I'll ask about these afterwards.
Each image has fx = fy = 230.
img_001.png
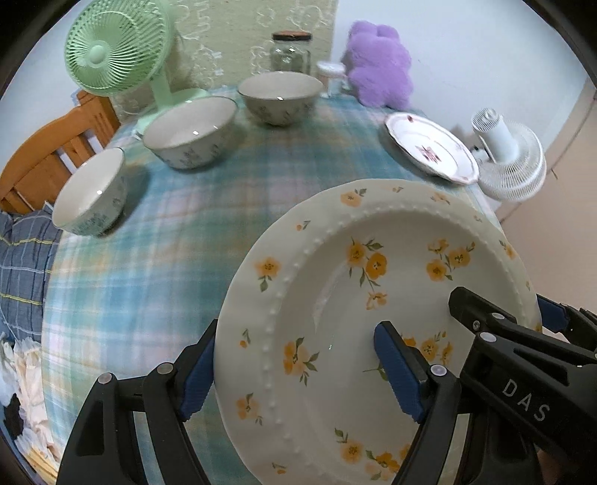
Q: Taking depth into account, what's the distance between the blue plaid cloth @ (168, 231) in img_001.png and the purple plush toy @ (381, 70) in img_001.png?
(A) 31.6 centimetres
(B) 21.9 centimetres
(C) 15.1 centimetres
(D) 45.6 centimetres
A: (D)
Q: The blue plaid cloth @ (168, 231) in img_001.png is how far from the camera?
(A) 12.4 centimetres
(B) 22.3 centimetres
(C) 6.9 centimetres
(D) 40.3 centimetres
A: (B)
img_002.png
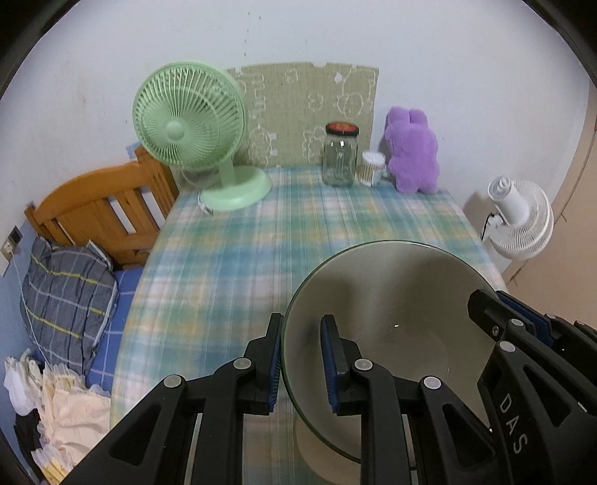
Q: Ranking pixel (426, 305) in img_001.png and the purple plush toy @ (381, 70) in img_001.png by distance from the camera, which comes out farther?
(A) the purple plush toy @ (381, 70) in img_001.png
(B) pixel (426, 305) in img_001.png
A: (A)
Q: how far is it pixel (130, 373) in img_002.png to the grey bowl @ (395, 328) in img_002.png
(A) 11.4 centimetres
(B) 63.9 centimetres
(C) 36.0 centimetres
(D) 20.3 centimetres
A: (C)
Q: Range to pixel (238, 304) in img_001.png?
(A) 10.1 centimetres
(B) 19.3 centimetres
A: (A)
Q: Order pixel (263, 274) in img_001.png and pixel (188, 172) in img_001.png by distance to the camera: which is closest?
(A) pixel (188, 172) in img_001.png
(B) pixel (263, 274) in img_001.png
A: (B)
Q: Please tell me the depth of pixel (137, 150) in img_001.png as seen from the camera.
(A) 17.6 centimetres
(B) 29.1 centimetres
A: (B)
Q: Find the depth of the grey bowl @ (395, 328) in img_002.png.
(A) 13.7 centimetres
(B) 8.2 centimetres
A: (A)
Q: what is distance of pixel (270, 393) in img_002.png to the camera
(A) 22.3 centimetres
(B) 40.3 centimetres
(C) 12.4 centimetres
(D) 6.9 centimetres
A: (D)
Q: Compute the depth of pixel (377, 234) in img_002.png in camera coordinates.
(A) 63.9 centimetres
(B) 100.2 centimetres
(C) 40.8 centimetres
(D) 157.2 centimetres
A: (C)
